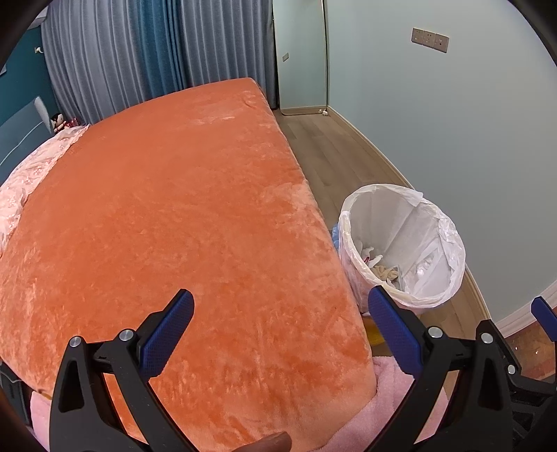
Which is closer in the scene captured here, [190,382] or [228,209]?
[190,382]

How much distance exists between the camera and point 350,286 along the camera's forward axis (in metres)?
0.32

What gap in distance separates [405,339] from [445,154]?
1.11 meters

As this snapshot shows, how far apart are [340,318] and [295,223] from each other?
182mm

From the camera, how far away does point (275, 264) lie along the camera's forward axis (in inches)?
12.73

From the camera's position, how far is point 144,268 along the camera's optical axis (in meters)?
0.32

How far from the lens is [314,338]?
0.25 meters

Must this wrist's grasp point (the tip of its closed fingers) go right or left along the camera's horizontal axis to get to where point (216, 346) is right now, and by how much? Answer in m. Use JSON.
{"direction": "left", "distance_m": 0.082}

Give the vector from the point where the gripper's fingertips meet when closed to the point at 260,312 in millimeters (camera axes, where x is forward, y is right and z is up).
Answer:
(143, -25, -81)

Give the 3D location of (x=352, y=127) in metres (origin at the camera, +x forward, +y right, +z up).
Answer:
(1.576, 0.608, 0.825)

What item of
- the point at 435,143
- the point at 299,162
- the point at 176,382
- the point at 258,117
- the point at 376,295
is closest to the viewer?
the point at 376,295

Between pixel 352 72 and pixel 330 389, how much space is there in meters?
1.88

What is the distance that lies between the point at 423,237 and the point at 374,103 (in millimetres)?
1239

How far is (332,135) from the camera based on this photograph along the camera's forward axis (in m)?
1.60

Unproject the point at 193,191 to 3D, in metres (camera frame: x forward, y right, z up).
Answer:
(0.447, -0.190, 0.078)

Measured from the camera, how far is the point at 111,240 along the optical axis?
0.36 metres

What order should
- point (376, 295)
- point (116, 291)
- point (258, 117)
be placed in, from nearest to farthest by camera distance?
point (376, 295) → point (116, 291) → point (258, 117)

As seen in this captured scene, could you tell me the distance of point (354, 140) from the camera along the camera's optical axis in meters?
1.54

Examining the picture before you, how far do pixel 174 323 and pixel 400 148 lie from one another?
4.598 feet

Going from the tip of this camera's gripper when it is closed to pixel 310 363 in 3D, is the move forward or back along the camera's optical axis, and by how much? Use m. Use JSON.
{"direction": "forward", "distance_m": 0.096}

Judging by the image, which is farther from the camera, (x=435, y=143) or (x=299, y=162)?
(x=299, y=162)

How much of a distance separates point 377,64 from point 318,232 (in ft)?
4.53

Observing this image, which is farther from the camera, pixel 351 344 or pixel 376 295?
pixel 351 344

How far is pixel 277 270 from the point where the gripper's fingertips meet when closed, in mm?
188

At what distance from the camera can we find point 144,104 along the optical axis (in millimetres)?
1119

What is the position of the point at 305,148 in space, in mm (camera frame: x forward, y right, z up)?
(1461, 190, 559)

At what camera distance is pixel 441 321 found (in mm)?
657
